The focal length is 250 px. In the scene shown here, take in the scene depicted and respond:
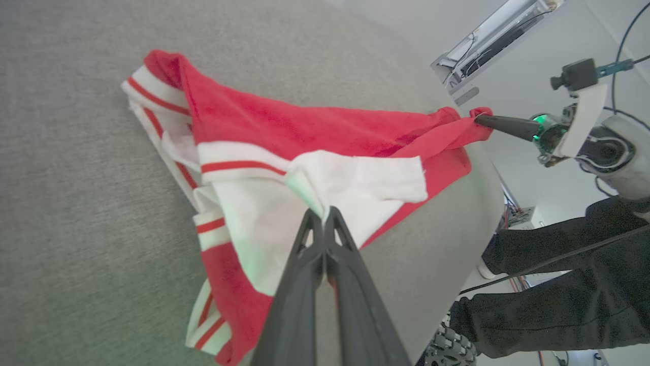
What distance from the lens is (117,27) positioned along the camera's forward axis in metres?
0.183

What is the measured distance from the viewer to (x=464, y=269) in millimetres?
310

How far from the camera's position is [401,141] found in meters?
0.302

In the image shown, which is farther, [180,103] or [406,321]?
[406,321]

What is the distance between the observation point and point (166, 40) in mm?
200

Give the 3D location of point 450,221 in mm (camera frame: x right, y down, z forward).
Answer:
(174, 67, 336)

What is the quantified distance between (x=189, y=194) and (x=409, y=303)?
0.689ft

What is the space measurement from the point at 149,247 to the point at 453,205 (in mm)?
363

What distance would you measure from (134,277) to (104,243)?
0.075ft

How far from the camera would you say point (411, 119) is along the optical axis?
1.084ft

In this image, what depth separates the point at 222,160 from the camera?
141mm

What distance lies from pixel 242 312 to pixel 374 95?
0.298m

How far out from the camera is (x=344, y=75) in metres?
0.319

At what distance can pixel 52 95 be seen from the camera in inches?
5.50

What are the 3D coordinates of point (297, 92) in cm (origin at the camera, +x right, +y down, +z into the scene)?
(-2.6, -8.2, 25.3)

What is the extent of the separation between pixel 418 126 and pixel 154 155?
0.299 metres

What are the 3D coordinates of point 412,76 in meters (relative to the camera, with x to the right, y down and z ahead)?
(0.161, -0.174, 0.449)

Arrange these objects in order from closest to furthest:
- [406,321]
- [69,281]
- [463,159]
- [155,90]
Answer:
[69,281] → [155,90] → [406,321] → [463,159]

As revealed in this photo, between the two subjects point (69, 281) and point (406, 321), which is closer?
point (69, 281)

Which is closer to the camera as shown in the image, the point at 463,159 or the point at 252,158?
the point at 252,158

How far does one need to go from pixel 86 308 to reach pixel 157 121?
0.343 feet

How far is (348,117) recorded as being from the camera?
0.262 meters

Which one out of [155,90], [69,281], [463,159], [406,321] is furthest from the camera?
[463,159]
